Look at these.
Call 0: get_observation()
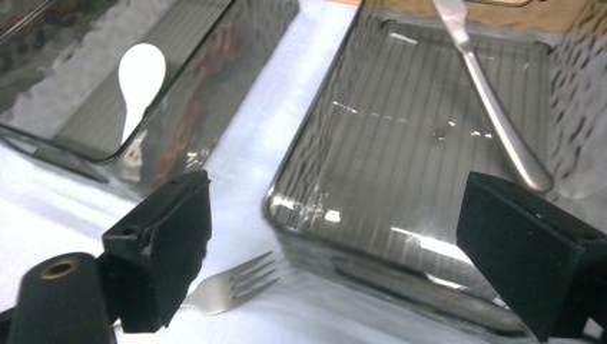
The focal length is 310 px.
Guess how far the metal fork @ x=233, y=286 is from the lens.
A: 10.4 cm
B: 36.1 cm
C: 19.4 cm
C
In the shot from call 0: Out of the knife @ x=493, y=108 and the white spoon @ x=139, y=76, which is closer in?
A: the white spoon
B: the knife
B
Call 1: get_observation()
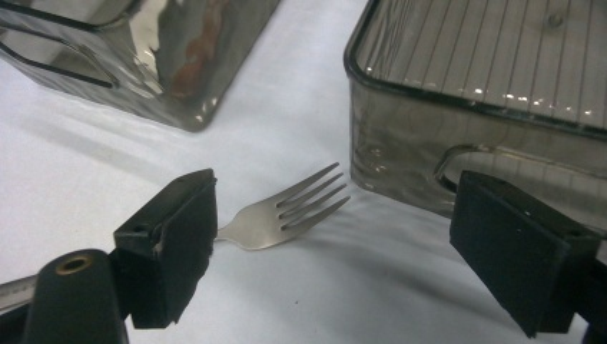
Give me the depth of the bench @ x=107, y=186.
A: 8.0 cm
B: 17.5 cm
B
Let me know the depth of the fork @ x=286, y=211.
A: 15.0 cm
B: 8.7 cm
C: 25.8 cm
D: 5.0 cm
A
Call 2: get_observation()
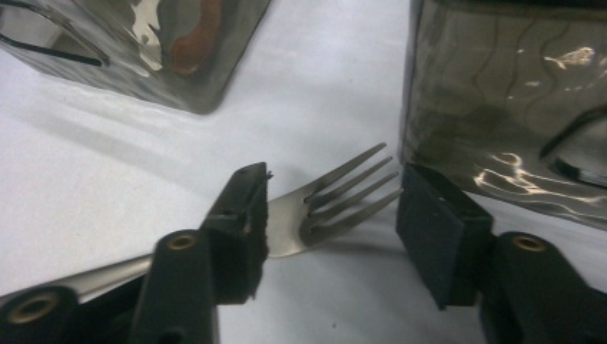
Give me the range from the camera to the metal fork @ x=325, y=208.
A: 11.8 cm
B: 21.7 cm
A
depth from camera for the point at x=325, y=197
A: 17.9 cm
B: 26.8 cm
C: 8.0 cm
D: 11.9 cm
D
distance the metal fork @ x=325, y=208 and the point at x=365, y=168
2.2 cm
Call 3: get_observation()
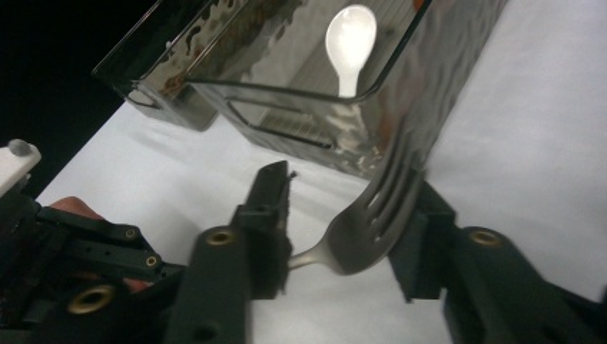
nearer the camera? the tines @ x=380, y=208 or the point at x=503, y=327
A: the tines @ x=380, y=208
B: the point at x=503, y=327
B
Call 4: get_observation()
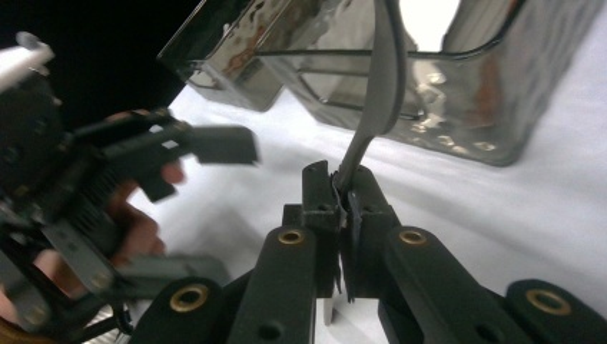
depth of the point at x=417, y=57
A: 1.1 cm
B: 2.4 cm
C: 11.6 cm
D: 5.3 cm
C
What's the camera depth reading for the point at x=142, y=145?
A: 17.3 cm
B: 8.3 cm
A
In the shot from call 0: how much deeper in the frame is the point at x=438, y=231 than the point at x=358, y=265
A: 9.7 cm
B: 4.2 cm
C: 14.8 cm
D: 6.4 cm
D
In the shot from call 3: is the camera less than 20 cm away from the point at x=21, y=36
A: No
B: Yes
A
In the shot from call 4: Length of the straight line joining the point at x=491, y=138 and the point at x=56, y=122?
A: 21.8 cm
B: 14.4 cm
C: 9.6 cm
A
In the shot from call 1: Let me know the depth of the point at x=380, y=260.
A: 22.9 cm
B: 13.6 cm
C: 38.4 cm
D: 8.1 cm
B
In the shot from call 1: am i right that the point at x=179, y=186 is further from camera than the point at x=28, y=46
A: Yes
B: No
B
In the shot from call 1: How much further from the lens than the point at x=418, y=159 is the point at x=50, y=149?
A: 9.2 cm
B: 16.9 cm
A
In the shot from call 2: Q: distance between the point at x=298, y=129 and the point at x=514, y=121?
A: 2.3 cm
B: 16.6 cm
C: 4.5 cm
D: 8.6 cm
D
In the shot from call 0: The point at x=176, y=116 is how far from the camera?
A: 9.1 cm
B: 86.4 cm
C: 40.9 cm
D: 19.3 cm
D
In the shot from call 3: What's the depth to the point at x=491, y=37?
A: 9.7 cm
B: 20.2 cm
B
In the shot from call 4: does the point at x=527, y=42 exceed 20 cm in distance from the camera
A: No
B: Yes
A
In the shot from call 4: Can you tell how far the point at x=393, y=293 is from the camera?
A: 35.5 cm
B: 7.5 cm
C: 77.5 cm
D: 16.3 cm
B
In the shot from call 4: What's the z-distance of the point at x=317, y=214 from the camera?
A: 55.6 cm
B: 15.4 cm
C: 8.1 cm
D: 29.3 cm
C
